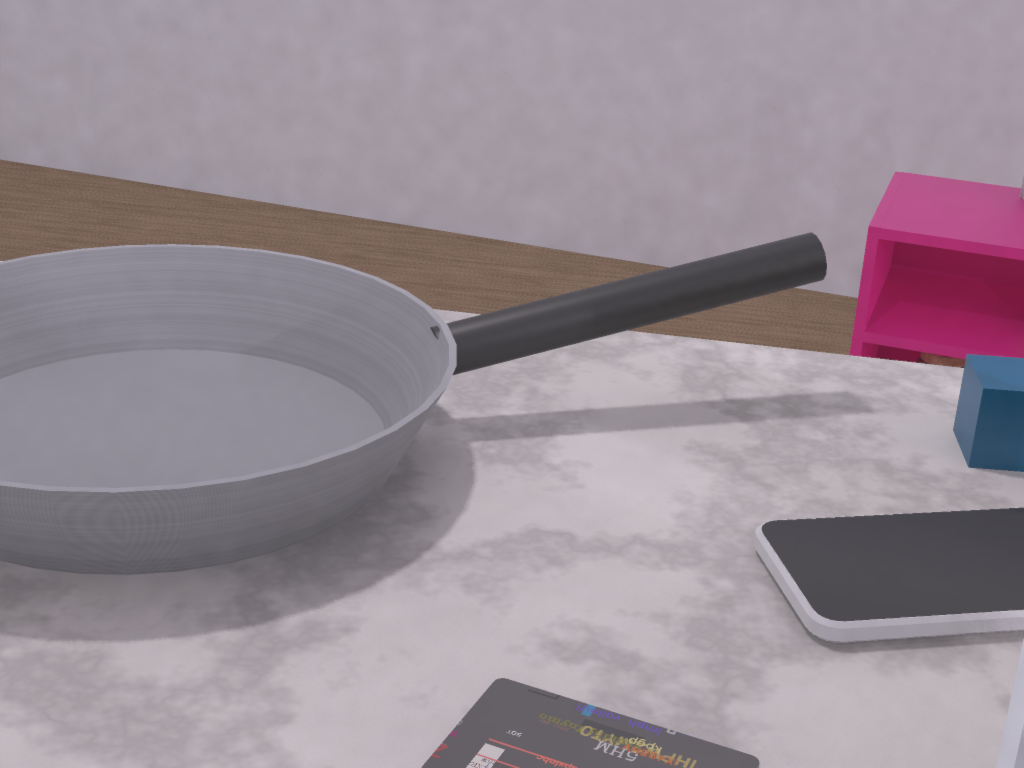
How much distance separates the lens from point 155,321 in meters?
0.701

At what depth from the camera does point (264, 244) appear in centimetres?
367.0

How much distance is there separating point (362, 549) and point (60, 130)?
149.41 inches

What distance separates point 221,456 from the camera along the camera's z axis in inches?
23.89

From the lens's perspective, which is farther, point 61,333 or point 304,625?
point 61,333

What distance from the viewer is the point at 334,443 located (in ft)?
2.040

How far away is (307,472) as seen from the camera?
51.8 centimetres

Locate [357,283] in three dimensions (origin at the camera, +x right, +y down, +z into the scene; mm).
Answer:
(-68, -44, 683)

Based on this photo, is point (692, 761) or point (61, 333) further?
point (61, 333)

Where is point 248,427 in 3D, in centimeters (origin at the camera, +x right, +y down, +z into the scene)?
(-10.8, 1.8, 63.1)

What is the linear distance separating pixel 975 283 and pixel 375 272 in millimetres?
1755

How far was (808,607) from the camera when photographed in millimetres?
516

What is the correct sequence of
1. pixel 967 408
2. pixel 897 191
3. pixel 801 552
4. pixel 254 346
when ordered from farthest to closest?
pixel 897 191 > pixel 254 346 > pixel 967 408 > pixel 801 552

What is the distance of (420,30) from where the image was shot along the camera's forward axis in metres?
3.647

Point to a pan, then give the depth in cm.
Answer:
(258, 389), 66.6 cm

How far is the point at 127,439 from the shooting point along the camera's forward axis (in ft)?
2.022

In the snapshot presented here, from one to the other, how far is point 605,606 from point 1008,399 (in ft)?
0.678

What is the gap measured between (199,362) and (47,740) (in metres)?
0.267
